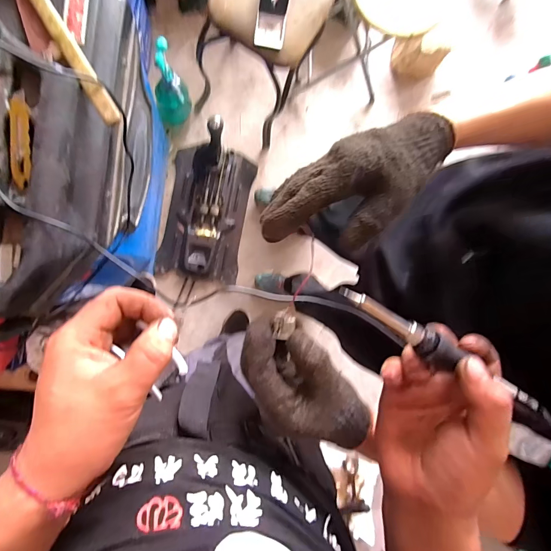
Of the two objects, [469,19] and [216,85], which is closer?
[216,85]

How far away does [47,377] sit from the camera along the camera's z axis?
19.3 centimetres

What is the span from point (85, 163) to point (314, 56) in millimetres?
1043

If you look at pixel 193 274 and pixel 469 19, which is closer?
pixel 193 274

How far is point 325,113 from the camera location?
144.2 centimetres

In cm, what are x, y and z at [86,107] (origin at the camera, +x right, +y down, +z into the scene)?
(-31.8, -28.2, 53.4)

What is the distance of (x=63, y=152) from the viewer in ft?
1.638

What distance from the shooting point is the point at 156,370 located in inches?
8.05

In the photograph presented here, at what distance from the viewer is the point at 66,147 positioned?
1.654 feet

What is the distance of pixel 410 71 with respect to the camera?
4.617ft

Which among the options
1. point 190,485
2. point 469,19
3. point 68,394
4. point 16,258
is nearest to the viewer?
point 68,394

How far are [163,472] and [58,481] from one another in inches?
3.86

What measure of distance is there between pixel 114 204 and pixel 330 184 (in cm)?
51.9

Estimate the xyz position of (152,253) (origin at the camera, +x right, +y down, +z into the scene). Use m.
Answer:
(-0.469, -0.084, 1.241)

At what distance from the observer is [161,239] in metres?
1.279

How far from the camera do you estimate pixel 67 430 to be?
185 mm

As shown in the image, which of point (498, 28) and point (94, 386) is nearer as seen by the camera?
point (94, 386)

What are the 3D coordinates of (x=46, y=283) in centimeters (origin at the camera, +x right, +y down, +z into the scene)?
(-39.0, 1.2, 53.6)

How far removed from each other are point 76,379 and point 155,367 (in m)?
0.047

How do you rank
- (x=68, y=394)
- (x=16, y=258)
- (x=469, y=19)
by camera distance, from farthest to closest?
1. (x=469, y=19)
2. (x=16, y=258)
3. (x=68, y=394)

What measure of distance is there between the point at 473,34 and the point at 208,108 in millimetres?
1185

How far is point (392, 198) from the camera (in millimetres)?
295

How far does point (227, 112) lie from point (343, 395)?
49.66 inches
